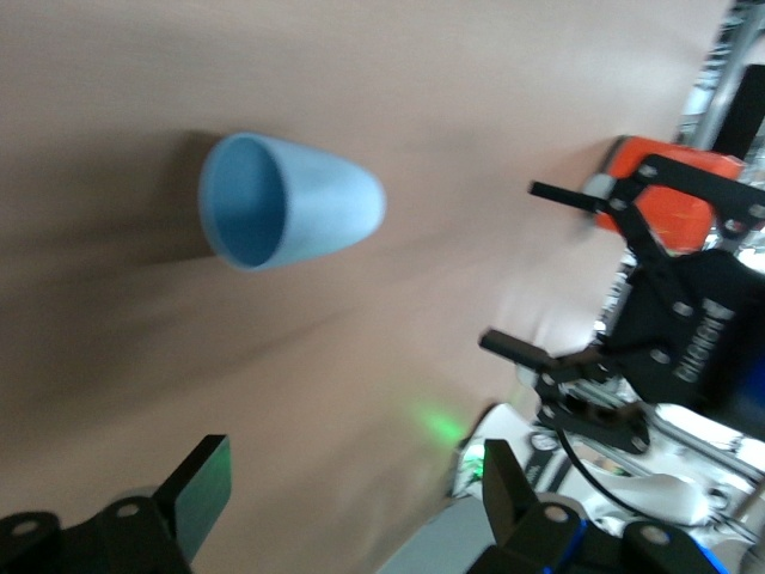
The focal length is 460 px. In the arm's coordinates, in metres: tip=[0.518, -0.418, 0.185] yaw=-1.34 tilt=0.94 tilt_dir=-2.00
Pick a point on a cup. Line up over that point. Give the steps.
Cup: pixel (301, 215)
Where the gripper would land: (134, 283)
Error right in the image ≈ 0.067 m
Error up in the image ≈ 0.042 m
Image right, in the arm's axes = (cos(yaw), sin(yaw)) = (cos(-1.34), sin(-1.34)) = (0.229, -0.973)
Image up, in the arm's axes = (-sin(yaw), cos(yaw)) = (0.973, 0.229)
Move = error right · image right + error up · image up = 0.067 · (0.229, -0.973) + 0.042 · (0.973, 0.229) = (0.056, -0.056) m
Goal = tip + move = (0.518, -0.418) + (0.056, -0.056) = (0.574, -0.474) m
Length of the move = √(0.056² + (-0.056)²) = 0.079 m
Lined up already (within 0.02 m)? 0.079 ≥ 0.02, so no
